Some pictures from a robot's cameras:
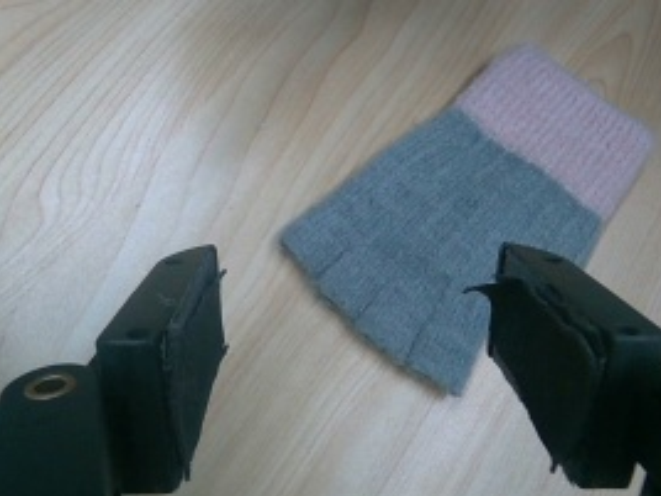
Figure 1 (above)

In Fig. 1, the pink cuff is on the right.
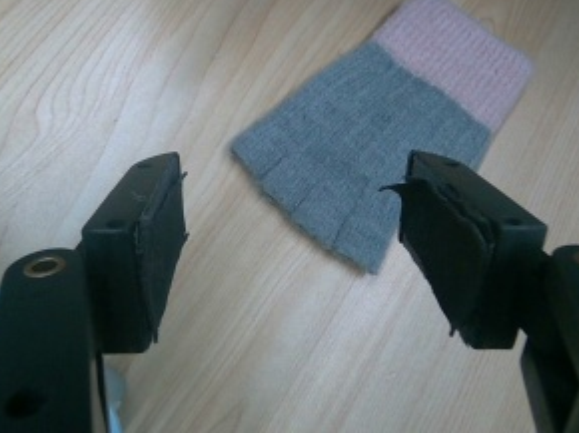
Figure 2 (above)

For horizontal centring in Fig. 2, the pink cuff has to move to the left.
